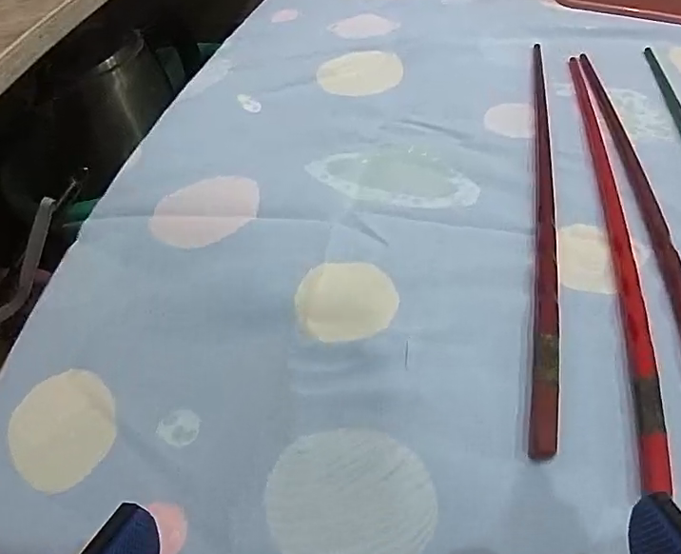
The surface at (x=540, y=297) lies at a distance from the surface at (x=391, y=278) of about 5 cm.
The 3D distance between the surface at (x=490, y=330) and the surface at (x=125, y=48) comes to 51 cm.
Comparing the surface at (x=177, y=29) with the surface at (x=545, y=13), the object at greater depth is the surface at (x=177, y=29).
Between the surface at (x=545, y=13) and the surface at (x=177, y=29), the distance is 46 cm.
